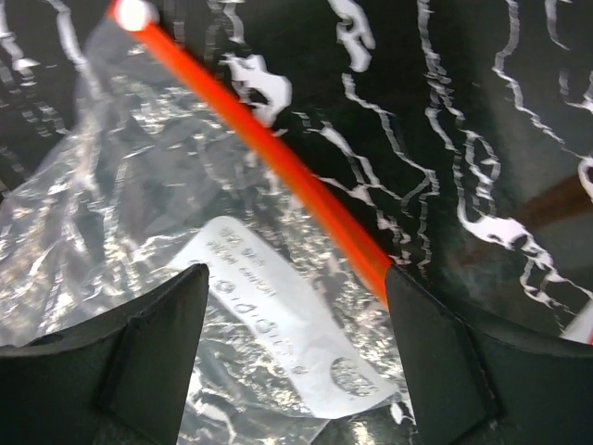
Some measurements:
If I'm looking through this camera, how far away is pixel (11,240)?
25.5 centimeters, roughly.
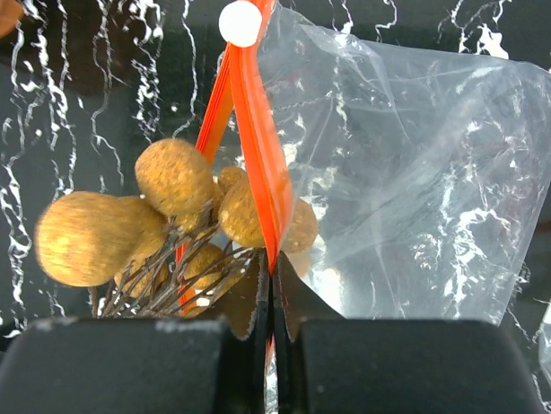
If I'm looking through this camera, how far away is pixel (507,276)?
31.3 centimeters, roughly.
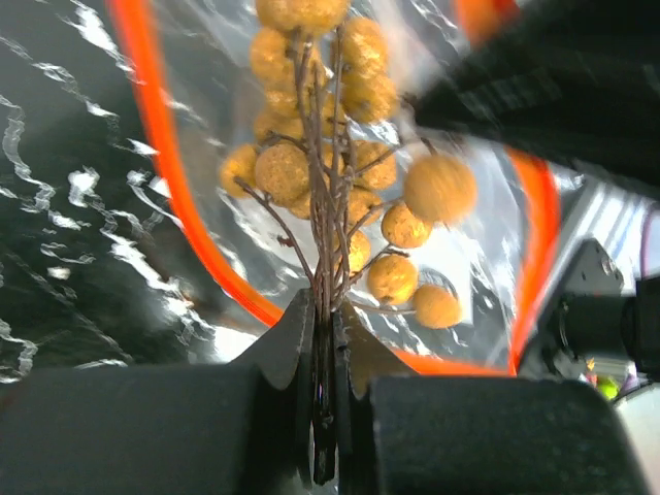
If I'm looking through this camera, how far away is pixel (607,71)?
7.7 centimeters, roughly.
